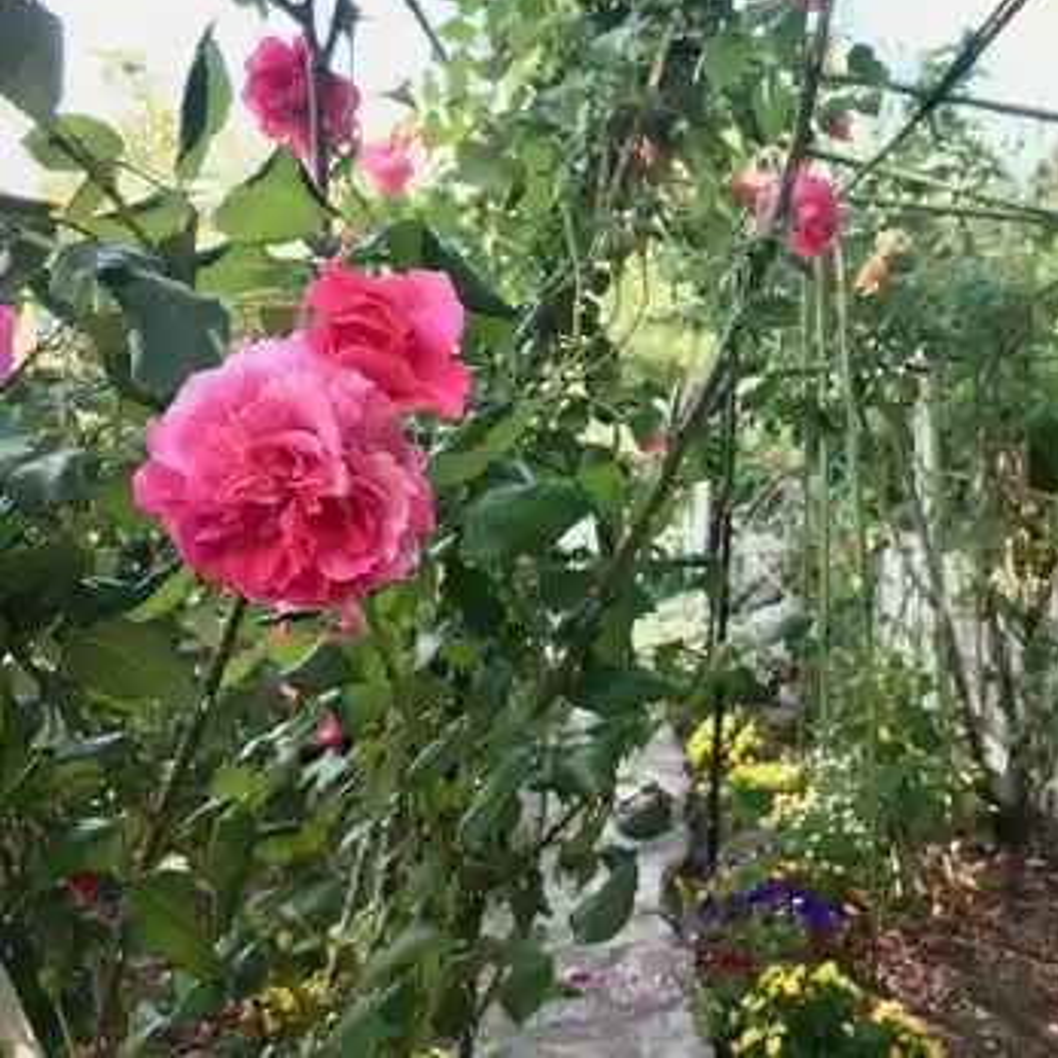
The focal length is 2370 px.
distant one of the thorny stem @ <724, 355>, the garden stake @ <861, 547>: the garden stake
est. distance the garden stake @ <861, 547> to the thorny stem @ <724, 355>: 2.57 metres
